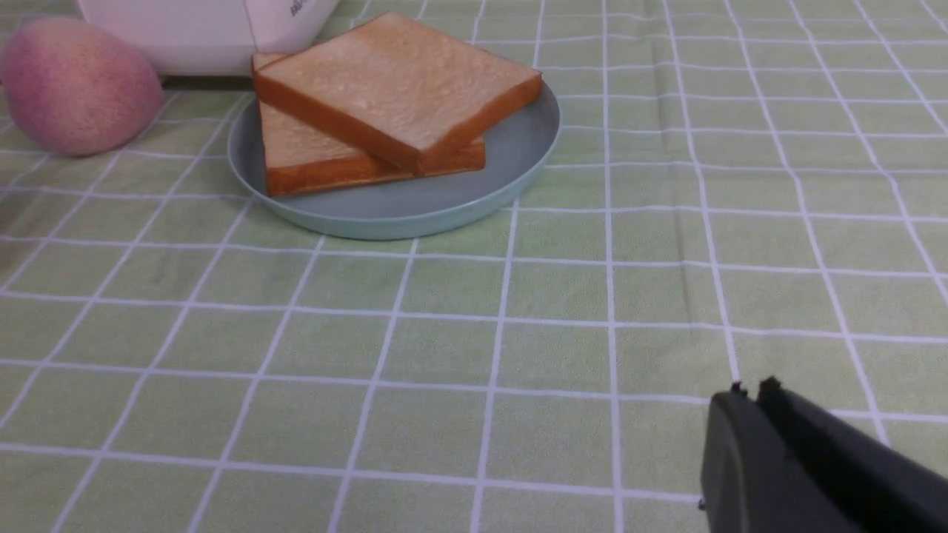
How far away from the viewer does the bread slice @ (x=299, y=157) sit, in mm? 344
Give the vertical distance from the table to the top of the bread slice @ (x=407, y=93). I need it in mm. 49
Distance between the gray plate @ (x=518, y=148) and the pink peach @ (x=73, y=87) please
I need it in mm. 244
